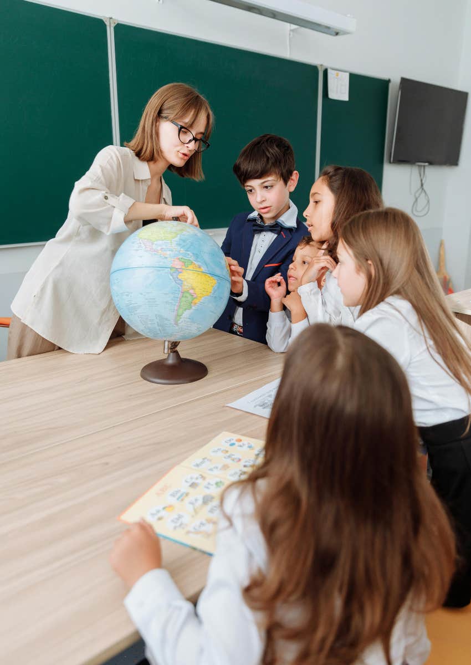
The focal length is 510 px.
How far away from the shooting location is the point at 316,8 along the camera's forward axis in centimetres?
319

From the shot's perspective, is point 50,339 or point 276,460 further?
point 50,339

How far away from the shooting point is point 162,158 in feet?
5.93

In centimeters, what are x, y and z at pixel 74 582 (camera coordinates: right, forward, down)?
(-23, 74, 36)

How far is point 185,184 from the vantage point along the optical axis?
3.49m

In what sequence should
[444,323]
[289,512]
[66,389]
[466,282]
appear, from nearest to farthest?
[289,512]
[444,323]
[66,389]
[466,282]

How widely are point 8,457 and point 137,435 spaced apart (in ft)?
0.90

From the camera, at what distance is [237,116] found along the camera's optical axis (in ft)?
12.0

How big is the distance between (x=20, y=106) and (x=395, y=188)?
11.8ft

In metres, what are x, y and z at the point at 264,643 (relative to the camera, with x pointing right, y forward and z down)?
(0.04, 0.62, 0.37)

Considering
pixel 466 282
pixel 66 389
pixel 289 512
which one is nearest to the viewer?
pixel 289 512

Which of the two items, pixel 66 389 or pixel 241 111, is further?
pixel 241 111

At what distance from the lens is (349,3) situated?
412 cm

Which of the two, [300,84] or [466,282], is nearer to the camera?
[300,84]

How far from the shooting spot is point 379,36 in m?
4.49

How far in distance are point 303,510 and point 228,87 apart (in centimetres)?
350

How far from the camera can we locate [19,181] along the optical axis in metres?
2.75

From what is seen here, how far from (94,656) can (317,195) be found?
4.94 ft

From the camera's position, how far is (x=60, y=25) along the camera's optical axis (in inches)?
108

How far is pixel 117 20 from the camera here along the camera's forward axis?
2971 millimetres

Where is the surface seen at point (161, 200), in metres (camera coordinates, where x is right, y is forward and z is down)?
(-0.28, 1.93, -0.50)

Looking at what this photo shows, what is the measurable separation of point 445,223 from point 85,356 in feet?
16.9

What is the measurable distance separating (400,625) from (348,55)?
4.57 m
